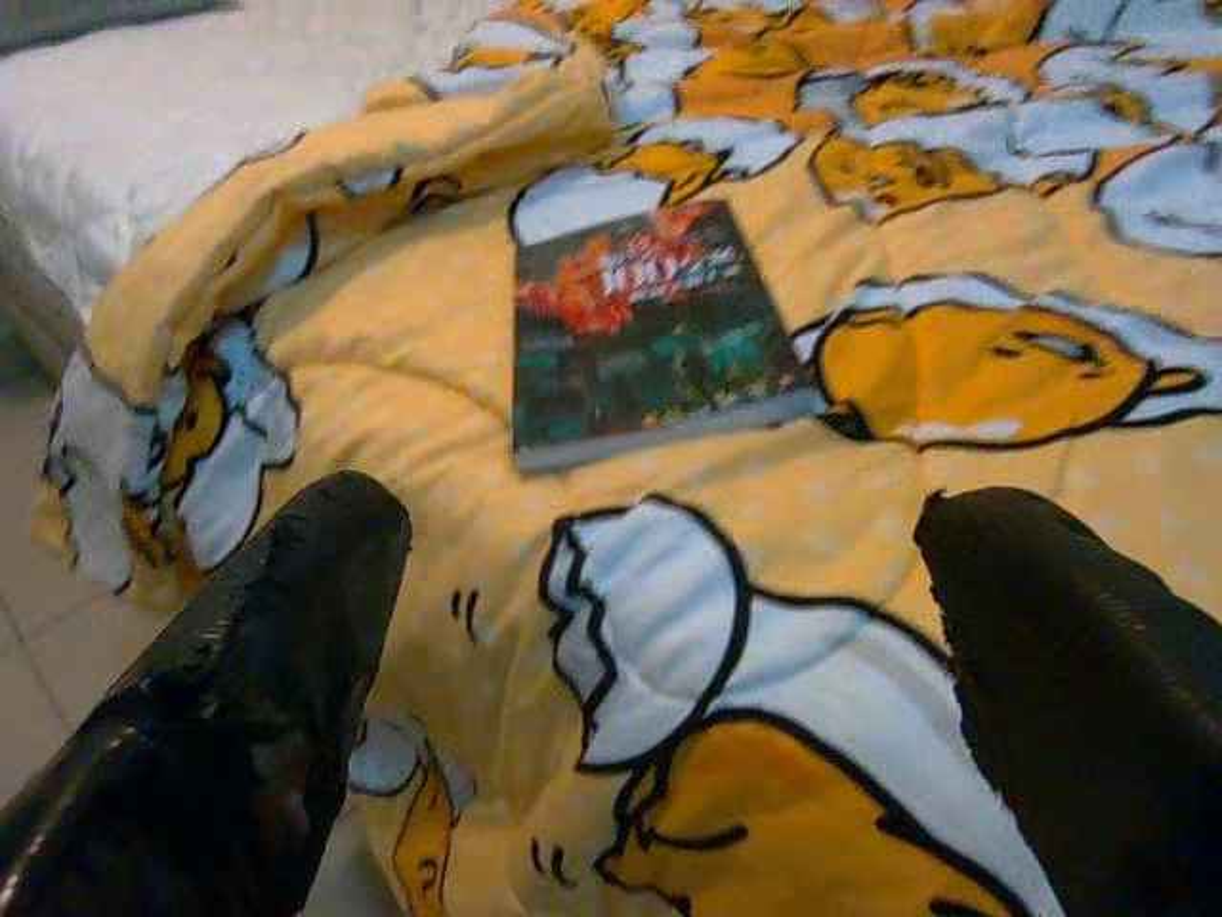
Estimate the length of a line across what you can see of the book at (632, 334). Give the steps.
Actual size ~ 13.4 cm
Opposite edges: (517, 359), (775, 304)
Size in the image = sqrt((775 - 517)**2 + (359 - 304)**2) = 264 px
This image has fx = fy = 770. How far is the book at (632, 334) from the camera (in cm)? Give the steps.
Depth = focal length * actual size / size in the image = 770 * 13.4 / 264 = 39.1 cm
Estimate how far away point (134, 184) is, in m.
0.71
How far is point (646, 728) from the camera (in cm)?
28.4
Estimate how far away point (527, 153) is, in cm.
53.5
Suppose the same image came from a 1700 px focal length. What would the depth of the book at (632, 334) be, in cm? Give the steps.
Depth = focal length * actual size / size in the image = 1700 * 13.4 / 264 = 86.3 cm
